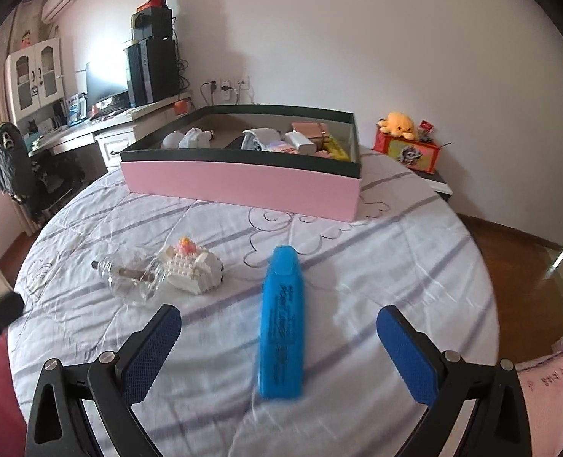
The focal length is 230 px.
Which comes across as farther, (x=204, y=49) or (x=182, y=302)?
(x=204, y=49)

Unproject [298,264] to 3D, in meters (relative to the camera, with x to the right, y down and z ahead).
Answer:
(0.012, 0.024, 0.159)

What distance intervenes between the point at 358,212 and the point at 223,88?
4.269 ft

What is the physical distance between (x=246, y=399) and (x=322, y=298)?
0.081m

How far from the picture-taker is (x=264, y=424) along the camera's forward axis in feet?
0.283

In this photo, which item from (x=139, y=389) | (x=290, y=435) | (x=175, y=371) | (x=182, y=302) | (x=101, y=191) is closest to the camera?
(x=139, y=389)

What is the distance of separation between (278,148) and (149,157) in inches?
5.79

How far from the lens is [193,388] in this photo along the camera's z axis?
10.0cm

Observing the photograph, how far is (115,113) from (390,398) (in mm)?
1428

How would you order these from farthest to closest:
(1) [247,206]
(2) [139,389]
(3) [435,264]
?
1. (1) [247,206]
2. (3) [435,264]
3. (2) [139,389]

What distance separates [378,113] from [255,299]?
4.339 feet

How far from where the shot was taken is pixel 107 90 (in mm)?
1055

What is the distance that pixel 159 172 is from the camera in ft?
0.771

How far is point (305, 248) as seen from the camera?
0.187 m

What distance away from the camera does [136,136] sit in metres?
0.860

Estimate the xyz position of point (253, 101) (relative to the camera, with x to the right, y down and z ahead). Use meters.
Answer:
(-0.159, -0.739, 1.211)

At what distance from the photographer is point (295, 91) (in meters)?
1.138

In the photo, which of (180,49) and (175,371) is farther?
(180,49)

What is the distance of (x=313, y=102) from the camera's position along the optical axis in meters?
1.165

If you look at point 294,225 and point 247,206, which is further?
point 247,206

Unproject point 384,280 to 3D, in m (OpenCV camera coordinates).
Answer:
(0.076, 0.038, 0.158)

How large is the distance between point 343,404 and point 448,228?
0.683ft

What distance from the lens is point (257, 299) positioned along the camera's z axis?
0.151m
